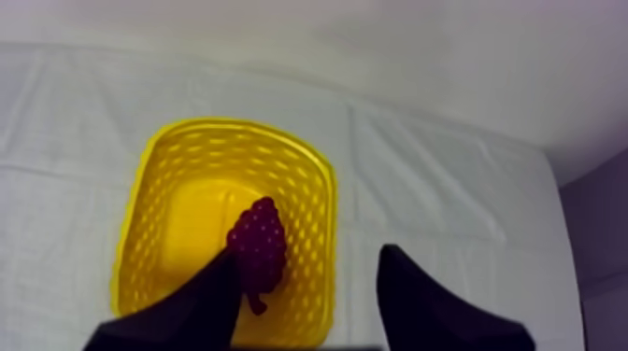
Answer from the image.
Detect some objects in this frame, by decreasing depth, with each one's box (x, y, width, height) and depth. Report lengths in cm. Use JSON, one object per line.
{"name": "yellow plastic basket", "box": [111, 118, 225, 229], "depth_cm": 38.2}
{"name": "purple toy grape bunch", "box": [227, 197, 59, 119], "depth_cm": 34.3}

